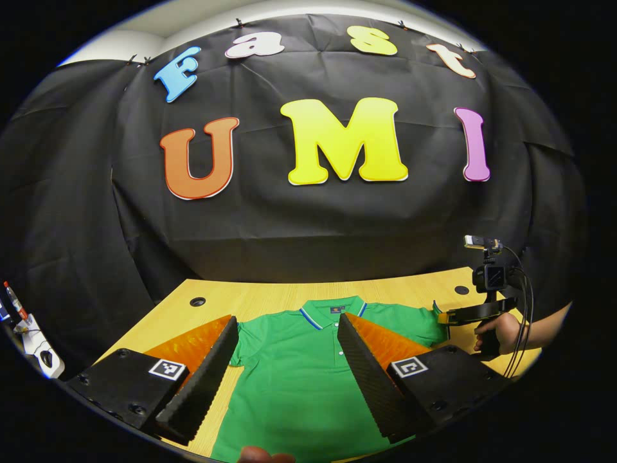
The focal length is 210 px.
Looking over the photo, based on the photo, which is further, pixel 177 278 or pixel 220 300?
pixel 177 278

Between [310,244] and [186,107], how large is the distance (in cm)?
70.1

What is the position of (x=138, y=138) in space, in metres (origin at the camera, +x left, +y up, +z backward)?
(0.624, 0.408, -0.494)

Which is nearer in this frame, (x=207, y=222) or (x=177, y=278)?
(x=207, y=222)

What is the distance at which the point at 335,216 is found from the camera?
560 millimetres

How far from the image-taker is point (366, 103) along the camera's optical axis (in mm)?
470

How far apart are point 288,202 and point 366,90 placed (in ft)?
1.53

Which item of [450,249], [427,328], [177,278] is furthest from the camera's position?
[177,278]

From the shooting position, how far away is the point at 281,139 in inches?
20.89

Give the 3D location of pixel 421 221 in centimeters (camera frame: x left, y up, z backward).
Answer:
(-34.0, 3.5, -54.7)

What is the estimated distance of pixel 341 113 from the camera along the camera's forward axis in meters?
0.49

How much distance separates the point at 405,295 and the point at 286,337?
13.53 inches

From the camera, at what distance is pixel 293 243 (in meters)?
0.59

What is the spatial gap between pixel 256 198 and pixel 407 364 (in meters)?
0.57

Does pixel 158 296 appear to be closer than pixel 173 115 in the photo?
No

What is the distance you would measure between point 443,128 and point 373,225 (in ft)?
1.45

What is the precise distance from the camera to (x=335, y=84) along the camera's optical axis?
0.46 metres

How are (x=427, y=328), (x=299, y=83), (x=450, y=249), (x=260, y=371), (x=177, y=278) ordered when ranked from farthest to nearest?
(x=177, y=278) → (x=450, y=249) → (x=299, y=83) → (x=427, y=328) → (x=260, y=371)

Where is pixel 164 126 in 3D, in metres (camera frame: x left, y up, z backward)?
(0.512, 0.447, -0.520)

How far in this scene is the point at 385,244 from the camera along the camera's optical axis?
577mm

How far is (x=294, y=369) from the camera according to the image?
0.969ft

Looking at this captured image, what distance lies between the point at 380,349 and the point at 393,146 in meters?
0.57

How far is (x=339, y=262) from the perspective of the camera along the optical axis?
1.988 feet
